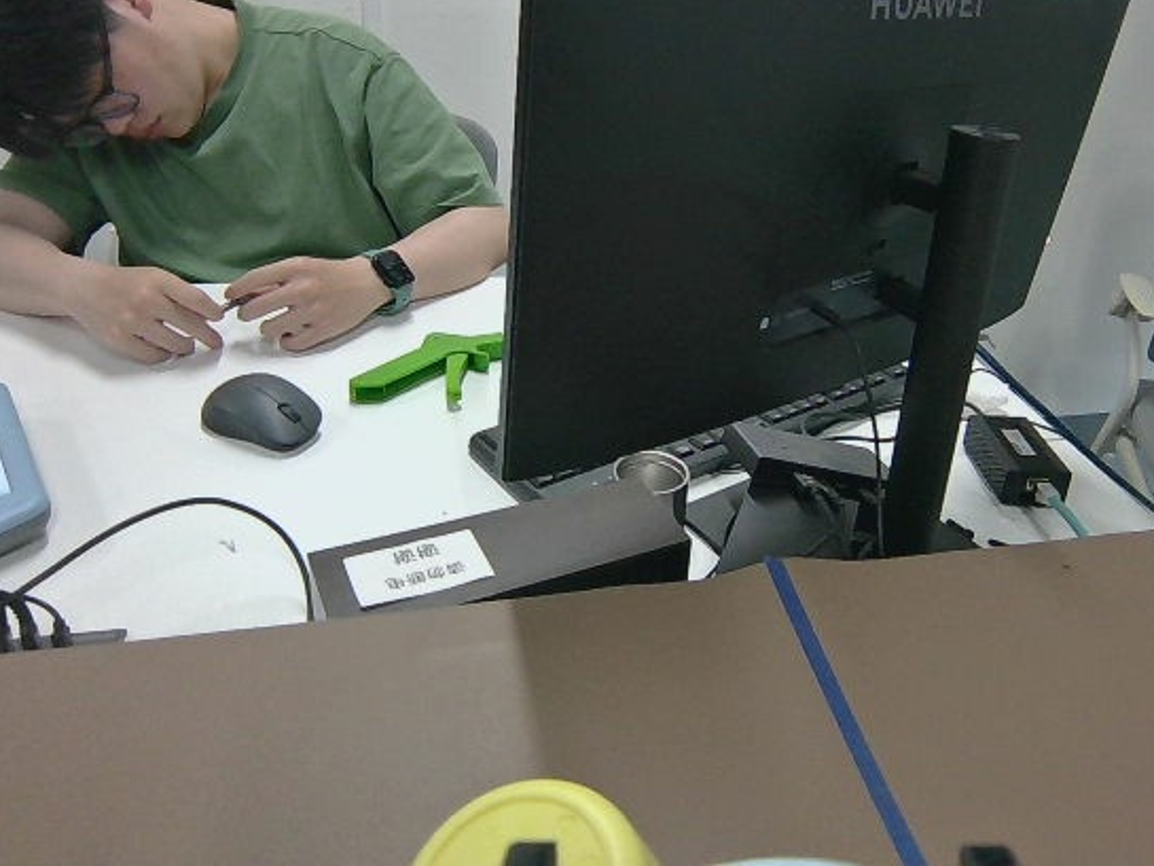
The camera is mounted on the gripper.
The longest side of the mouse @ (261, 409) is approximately 4in.
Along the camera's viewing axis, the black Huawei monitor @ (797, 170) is 23in out.
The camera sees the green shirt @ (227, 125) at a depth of 45in.
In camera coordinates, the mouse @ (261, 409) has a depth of 32in.
